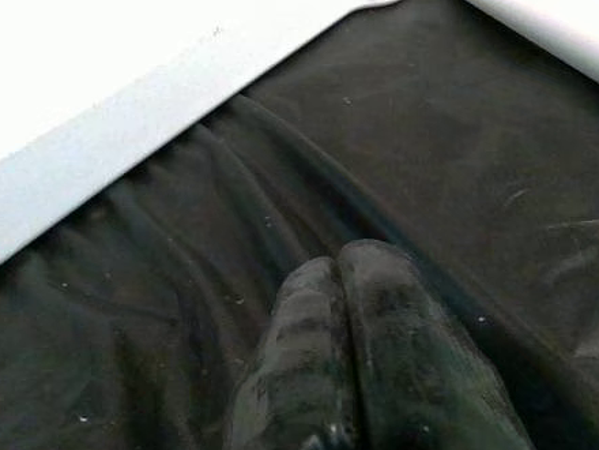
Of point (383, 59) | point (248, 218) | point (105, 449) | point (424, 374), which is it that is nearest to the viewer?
point (424, 374)

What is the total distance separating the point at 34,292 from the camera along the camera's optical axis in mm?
150

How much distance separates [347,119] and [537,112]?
2.33 inches

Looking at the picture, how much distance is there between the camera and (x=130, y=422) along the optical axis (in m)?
0.109

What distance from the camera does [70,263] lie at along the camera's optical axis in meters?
0.156

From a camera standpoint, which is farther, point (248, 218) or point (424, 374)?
point (248, 218)

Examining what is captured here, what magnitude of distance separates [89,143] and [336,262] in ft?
0.328

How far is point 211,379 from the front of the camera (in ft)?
0.370

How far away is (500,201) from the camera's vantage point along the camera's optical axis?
0.136m

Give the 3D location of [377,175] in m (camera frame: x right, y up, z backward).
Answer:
(0.022, 0.014, -0.157)

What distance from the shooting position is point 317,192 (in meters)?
0.157

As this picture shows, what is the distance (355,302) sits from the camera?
7.4 cm

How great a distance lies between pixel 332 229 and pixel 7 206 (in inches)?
3.55

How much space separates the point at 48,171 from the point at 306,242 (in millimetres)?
78

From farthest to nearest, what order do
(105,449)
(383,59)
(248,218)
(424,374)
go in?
1. (383,59)
2. (248,218)
3. (105,449)
4. (424,374)

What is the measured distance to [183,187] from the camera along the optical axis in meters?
0.171

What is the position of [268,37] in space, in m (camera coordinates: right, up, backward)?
(-0.012, 0.072, -0.211)

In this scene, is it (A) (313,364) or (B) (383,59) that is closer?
(A) (313,364)

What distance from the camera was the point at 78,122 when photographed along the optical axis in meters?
0.161

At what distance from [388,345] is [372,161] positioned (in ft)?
0.342

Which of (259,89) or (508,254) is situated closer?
(508,254)

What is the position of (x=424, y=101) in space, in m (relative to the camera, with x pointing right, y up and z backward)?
(0.041, 0.040, -0.180)

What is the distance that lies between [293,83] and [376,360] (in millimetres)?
165
